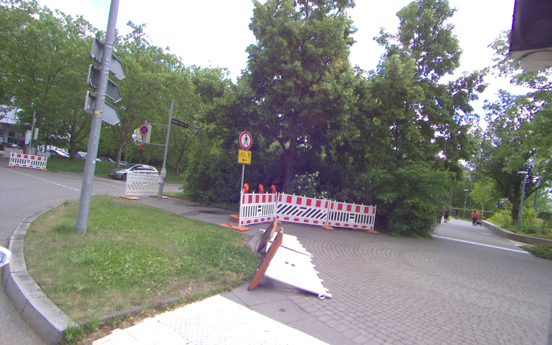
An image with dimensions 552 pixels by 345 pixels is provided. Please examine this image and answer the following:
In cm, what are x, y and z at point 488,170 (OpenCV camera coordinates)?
(1606, -73, 2155)

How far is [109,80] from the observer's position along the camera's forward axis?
5.56 metres

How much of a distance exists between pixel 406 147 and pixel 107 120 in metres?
10.7

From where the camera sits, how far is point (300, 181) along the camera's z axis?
12253 millimetres

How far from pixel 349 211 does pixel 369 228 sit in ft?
3.52

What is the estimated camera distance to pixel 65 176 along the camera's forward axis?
2075 centimetres

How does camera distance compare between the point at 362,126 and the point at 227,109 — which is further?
the point at 362,126

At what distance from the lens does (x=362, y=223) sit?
11.9m

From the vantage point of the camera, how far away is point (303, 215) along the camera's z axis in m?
11.3

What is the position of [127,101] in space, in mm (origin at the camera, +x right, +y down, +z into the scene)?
(-13388, -6740, 25362)

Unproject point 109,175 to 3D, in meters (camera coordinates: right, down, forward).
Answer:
(-15.45, -0.41, 26.11)

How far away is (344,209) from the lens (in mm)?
11131

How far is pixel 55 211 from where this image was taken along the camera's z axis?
6633 mm

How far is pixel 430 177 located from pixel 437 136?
5254 mm

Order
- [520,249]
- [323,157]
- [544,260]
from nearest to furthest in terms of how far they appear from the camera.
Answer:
[544,260] → [520,249] → [323,157]

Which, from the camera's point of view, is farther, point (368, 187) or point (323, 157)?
point (323, 157)

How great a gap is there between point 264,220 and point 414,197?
246 inches

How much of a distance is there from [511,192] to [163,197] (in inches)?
1047

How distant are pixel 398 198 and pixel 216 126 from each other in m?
9.83

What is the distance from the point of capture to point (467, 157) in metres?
13.6

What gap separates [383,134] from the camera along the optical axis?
46.6 feet

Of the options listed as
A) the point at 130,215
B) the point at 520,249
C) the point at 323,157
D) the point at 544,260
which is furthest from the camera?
the point at 323,157

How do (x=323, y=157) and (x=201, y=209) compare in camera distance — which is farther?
(x=323, y=157)
